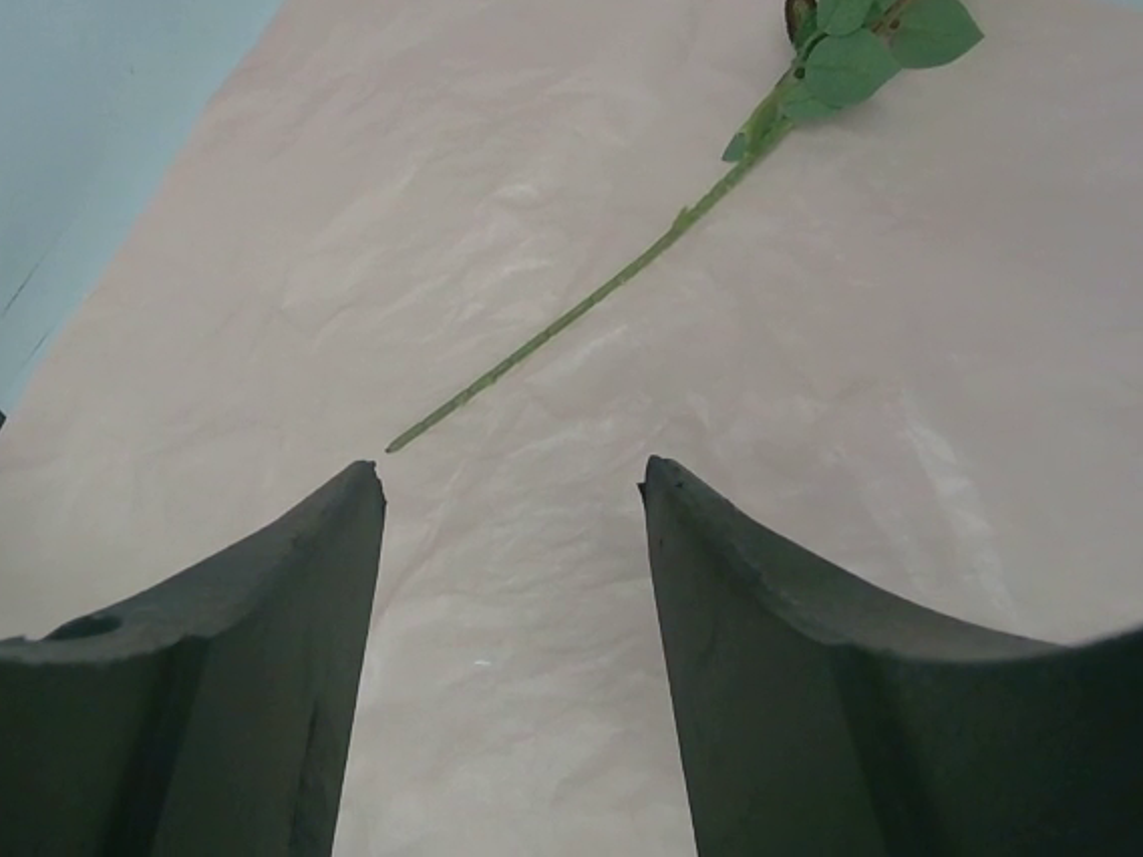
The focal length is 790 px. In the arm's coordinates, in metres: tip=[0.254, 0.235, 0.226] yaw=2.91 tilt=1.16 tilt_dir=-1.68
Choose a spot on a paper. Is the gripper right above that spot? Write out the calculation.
Paper: pixel (900, 349)
Where the gripper would land: (652, 544)
Offset right in the image ≈ 0.110 m
Offset up in the image ≈ 0.081 m
Image right, in the arm's axes = (cos(yaw), sin(yaw)) = (cos(2.91), sin(2.91)) = (-0.973, 0.230)
Image up, in the arm's axes = (-sin(yaw), cos(yaw)) = (-0.230, -0.973)
Move = offset right × image right + offset up × image up = 0.110 × (-0.973, 0.230) + 0.081 × (-0.230, -0.973) = (-0.126, -0.054) m
Goal = tip + move = (0.254, 0.235) + (-0.126, -0.054) = (0.128, 0.181) m
Distance to move = √((-0.126)² + (-0.054)²) = 0.137 m
Lined up (within 0.02 m)? 0.137 ≥ 0.02, so no
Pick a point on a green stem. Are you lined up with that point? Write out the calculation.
Green stem: pixel (689, 214)
Where the gripper would land: (652, 544)
Offset right in the image ≈ 0.025 m
Offset up in the image ≈ 0.155 m
Image right, in the arm's axes = (cos(yaw), sin(yaw)) = (cos(2.91), sin(2.91)) = (-0.973, 0.230)
Image up, in the arm's axes = (-sin(yaw), cos(yaw)) = (-0.230, -0.973)
Move = offset right × image right + offset up × image up = 0.025 × (-0.973, 0.230) + 0.155 × (-0.230, -0.973) = (-0.060, -0.145) m
Goal = tip + move = (0.254, 0.235) + (-0.060, -0.145) = (0.194, 0.090) m
Distance to move = √((-0.060)² + (-0.145)²) = 0.157 m
Lined up (within 0.02 m)? 0.157 ≥ 0.02, so no
